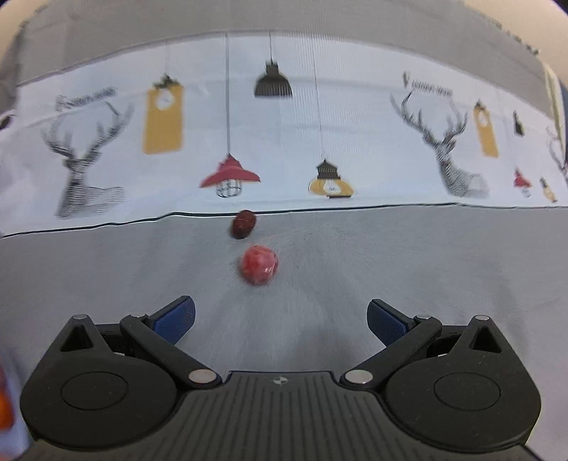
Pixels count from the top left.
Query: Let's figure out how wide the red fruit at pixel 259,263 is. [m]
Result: My estimate is 0.031 m.
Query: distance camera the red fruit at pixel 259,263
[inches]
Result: Roughly 8.7 in.
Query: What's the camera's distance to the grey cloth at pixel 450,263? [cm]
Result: That's 25.3 cm.
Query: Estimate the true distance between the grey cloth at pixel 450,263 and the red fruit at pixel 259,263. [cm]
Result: About 20.9 cm apart.
